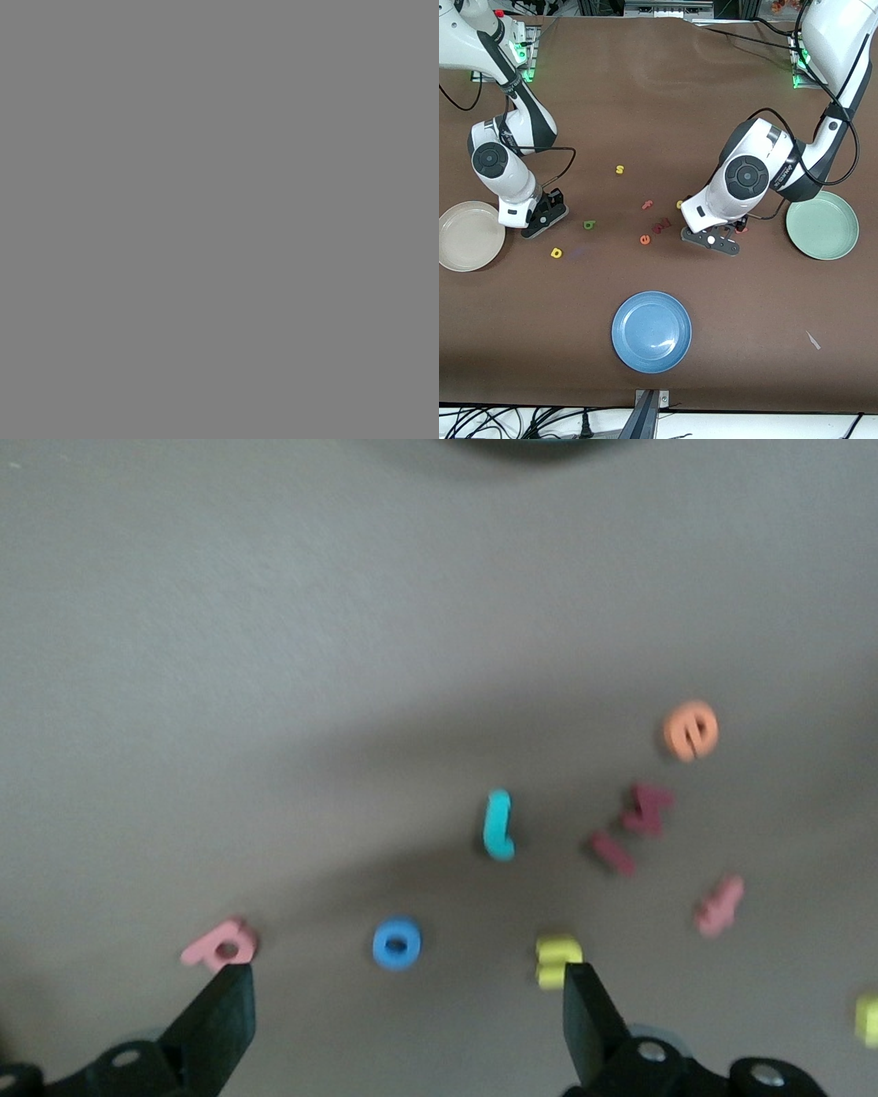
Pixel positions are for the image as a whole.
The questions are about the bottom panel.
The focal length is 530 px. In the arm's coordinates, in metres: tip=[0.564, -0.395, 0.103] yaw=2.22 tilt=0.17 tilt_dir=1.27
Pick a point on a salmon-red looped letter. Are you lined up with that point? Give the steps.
Salmon-red looped letter: at (221, 948)
Where the gripper would land: (402, 849)
Error right in the image: about -0.093 m
Error up in the image: about -0.047 m
Image right, in the arm's axes = (cos(yaw), sin(yaw)) = (cos(2.22), sin(2.22)) = (-0.605, 0.797)
Image up, in the arm's axes = (-sin(yaw), cos(yaw)) = (-0.797, -0.605)
Move = error right * image right + error up * image up = -0.093 * (-0.605, 0.797) + (-0.047) * (-0.797, -0.605) = (0.094, -0.046) m
Goal = tip + move = (0.564, -0.395) + (0.094, -0.046) = (0.658, -0.441) m
Length of the move = sqrt(0.094^2 + (-0.046)^2) = 0.105 m
Lined up (within 0.02 m)? 0.105 >= 0.02, so no
